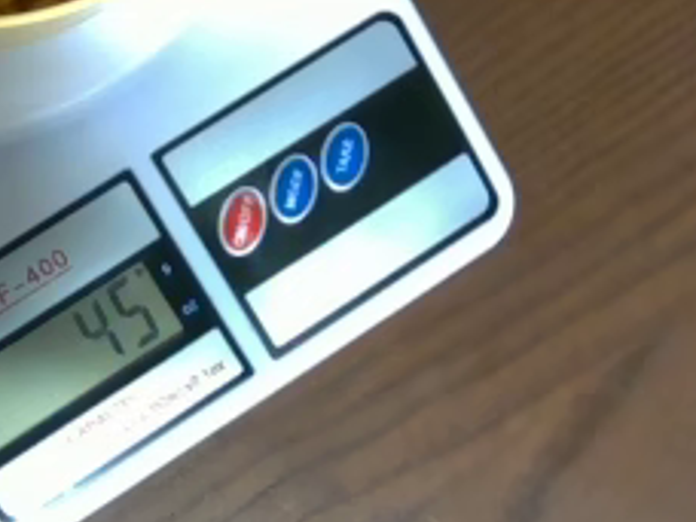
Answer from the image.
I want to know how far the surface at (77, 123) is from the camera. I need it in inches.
The camera is 8.6 in from the surface at (77, 123).
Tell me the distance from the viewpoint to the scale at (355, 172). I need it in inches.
Roughly 9.5 in.
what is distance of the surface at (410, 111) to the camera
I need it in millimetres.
Somewhere near 247 mm.
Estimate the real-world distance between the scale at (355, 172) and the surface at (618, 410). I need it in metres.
Around 0.096 m.
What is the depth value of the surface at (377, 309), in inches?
I'd estimate 9.6 in.
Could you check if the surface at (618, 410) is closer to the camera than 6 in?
Nope.
